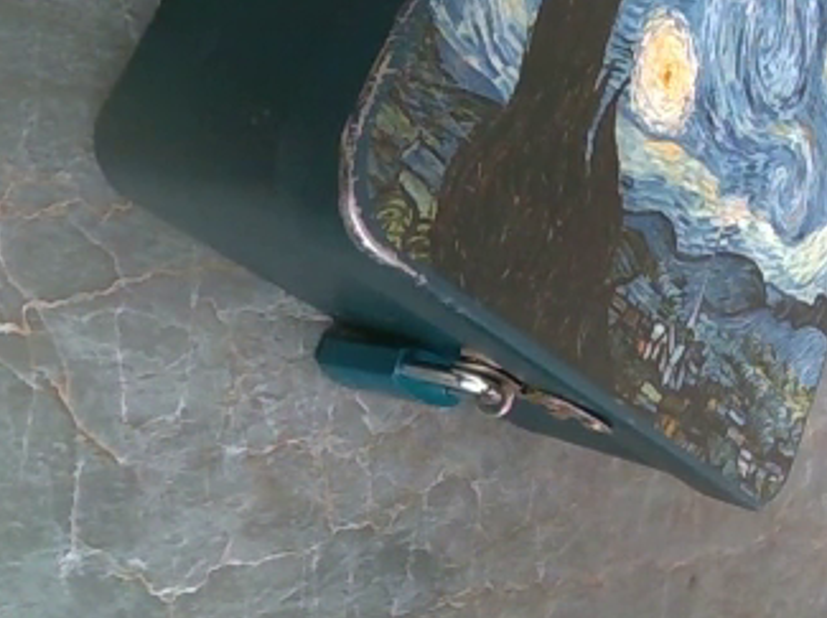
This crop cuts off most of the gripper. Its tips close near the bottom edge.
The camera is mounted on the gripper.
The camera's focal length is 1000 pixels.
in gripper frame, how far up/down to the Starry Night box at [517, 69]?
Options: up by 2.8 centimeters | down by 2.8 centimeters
up by 2.8 centimeters

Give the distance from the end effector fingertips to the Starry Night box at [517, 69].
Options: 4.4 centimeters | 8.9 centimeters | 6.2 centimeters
8.9 centimeters

